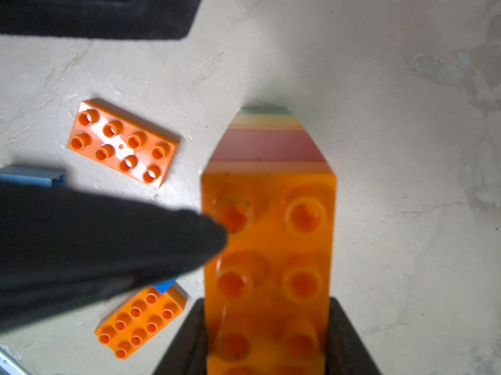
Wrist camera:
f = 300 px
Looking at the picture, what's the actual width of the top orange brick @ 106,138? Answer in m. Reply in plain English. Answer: About 0.034 meters.
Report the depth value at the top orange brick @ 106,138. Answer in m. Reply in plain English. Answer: It's about 0.195 meters away.
